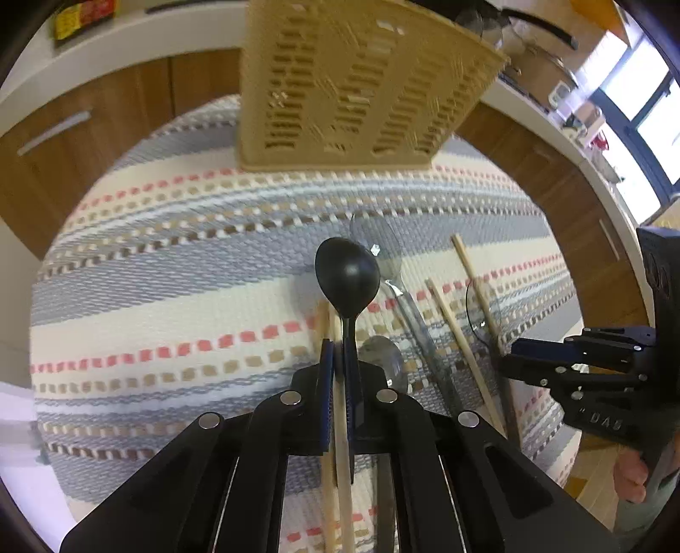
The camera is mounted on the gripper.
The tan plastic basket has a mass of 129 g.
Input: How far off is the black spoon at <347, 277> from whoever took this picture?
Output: 0.128 m.
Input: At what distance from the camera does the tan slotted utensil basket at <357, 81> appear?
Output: 0.126 m.
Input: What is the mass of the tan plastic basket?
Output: 129 g
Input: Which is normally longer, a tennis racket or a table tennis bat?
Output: A tennis racket
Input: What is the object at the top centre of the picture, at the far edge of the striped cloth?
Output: It is a tan plastic basket with slots in its sides.
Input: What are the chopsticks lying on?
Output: A striped woven cloth
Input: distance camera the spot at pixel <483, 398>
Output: 0.159 m.
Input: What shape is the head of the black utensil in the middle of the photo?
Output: A rounded oval
